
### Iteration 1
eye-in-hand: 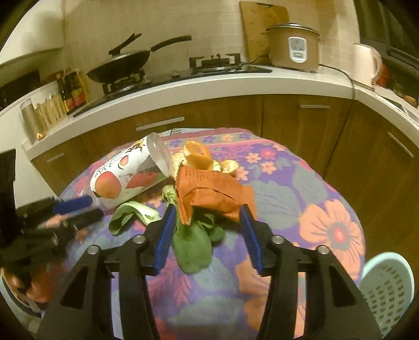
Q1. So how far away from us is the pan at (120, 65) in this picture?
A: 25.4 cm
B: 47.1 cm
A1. B

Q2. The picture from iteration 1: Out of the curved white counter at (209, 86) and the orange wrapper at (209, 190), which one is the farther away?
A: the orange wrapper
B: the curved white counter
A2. B

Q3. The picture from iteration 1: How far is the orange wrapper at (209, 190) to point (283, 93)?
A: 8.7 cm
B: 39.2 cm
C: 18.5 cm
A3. B


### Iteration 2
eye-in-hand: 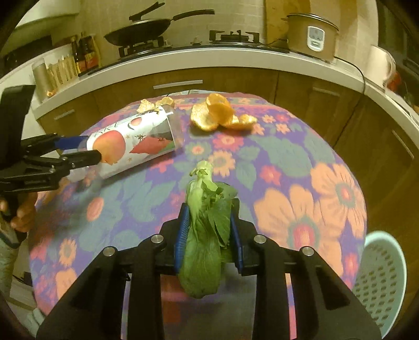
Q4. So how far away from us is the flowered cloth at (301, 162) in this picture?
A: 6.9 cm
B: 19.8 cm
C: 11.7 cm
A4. B

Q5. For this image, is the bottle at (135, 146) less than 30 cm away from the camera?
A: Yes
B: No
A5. A

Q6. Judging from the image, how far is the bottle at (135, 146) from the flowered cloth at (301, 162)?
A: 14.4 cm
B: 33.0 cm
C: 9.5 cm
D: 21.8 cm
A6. D


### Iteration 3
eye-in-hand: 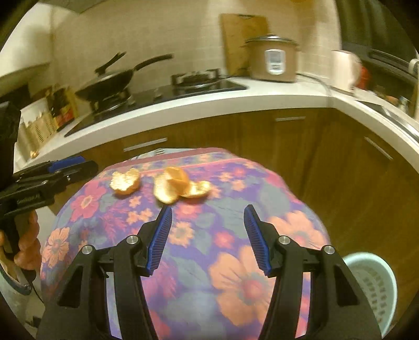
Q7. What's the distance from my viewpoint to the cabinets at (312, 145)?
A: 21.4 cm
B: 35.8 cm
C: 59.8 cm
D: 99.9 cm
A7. C

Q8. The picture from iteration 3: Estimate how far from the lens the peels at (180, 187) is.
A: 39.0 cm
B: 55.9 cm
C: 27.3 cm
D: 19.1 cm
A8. C

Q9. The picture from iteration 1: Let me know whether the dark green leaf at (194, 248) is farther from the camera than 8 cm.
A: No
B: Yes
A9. B

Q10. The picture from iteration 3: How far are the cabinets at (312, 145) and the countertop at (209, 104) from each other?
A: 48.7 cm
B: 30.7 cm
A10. A

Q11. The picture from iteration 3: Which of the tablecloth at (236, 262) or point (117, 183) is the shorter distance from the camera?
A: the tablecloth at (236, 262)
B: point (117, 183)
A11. A

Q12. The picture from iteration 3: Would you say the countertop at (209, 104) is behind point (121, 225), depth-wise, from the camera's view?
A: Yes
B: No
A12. A

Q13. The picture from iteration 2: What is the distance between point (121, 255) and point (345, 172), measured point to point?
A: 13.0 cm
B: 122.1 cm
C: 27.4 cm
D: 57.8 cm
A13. C

